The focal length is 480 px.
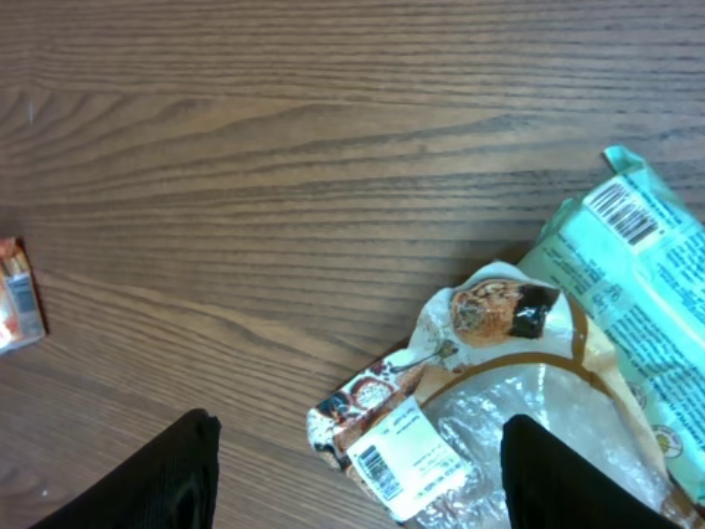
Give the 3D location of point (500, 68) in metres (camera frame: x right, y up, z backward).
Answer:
(0.066, 0.088, -0.210)

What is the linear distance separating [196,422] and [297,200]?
0.182m

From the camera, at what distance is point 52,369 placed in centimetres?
35.0

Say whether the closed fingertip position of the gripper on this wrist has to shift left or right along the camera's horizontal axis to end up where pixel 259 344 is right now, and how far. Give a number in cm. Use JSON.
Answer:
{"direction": "left", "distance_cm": 5.7}

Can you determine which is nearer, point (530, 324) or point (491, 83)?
point (530, 324)

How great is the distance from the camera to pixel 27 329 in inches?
13.00

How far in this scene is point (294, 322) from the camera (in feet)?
0.870

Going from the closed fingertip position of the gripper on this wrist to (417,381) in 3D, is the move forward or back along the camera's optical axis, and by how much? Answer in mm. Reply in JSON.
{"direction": "forward", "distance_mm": 110}

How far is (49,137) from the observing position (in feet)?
1.072

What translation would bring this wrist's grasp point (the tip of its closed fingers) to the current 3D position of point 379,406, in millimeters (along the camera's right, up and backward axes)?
(9, -29, -119)

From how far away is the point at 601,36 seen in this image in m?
0.193

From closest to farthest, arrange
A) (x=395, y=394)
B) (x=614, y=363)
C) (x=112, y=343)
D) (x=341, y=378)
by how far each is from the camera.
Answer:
(x=614, y=363) < (x=395, y=394) < (x=341, y=378) < (x=112, y=343)

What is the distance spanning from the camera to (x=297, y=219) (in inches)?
10.15

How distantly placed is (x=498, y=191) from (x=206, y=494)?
0.174 meters

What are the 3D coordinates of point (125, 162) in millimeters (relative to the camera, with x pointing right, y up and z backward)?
(-141, 64, -302)

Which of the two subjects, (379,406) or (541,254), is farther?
(379,406)

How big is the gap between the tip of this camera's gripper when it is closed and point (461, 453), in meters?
0.112

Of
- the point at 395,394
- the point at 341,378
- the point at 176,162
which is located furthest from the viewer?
the point at 176,162

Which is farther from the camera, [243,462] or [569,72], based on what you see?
[243,462]

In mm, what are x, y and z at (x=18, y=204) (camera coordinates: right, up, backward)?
(-237, 42, -346)

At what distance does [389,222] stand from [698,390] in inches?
5.66

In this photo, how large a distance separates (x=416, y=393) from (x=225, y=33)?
216 mm

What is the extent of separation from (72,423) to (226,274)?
0.180 meters

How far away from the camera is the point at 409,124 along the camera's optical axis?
229mm

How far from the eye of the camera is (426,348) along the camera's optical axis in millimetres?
202

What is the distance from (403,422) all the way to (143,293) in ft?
0.628

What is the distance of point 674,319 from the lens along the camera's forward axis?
165 mm
